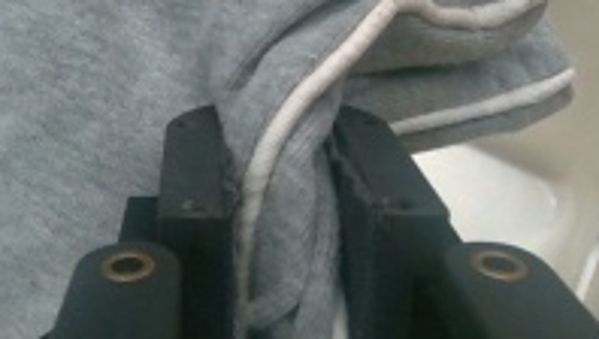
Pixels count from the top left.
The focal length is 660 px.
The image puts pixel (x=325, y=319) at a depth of 8.4 centimeters.
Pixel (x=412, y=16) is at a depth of 9.0 centimeters.
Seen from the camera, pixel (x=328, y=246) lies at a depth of 8.6 centimeters.
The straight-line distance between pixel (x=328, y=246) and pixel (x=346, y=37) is 2.7 centimeters.
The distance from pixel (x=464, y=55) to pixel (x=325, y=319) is 4.7 centimeters.
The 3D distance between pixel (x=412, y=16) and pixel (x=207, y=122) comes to 3.1 centimeters.
